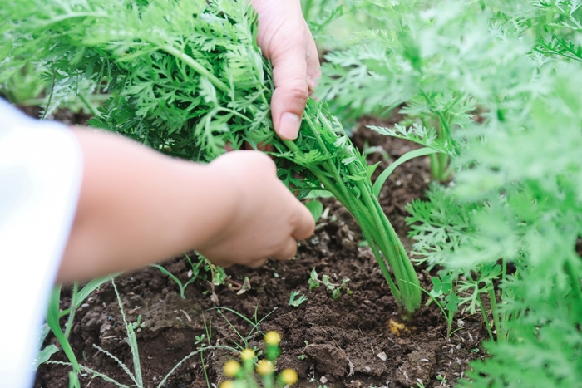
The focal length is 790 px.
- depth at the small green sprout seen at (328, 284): 52.9 cm
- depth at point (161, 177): 35.9 cm
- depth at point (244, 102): 41.6 cm
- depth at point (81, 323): 52.2 cm
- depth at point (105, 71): 44.5 cm
